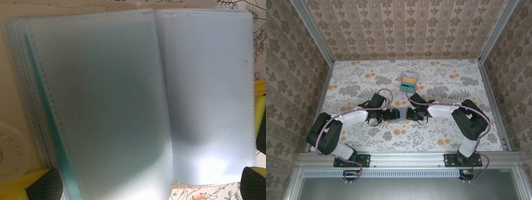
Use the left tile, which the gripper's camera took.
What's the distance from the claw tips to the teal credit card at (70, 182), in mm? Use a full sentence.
The distance from the fingertips to the teal credit card at (70, 182) is 38 millimeters.
